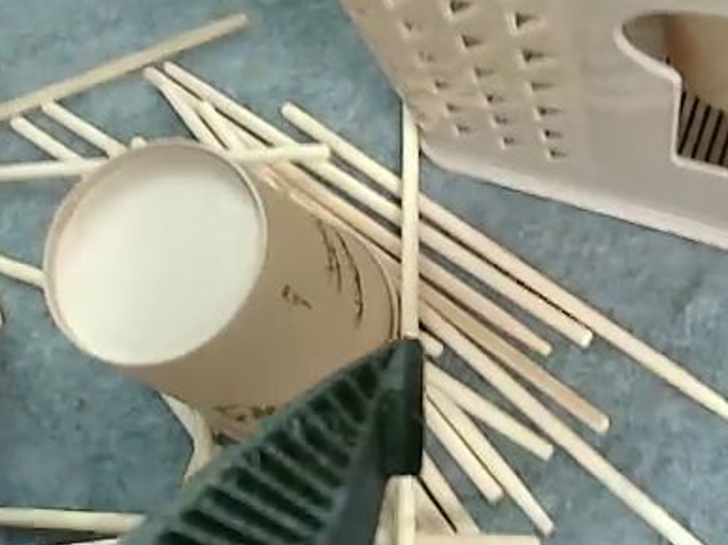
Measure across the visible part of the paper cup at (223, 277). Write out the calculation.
Actual span ≈ 5.0 cm
Opposite edges: (158, 387), (276, 189)
Span in the image = √((276 - 158)² + (387 - 189)²) = 230 px
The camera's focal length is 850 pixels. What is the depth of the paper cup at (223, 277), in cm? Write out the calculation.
Distance from the camera = focal length · actual span / span in the image = 850 · 5.0 / 230 = 18.5 cm
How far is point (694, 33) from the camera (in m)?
0.17
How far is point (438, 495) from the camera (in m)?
0.26
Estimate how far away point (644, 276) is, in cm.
27.2
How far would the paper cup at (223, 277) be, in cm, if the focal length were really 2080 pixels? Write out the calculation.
Distance from the camera = focal length · actual span / span in the image = 2080 · 5.0 / 230 = 45.2 cm
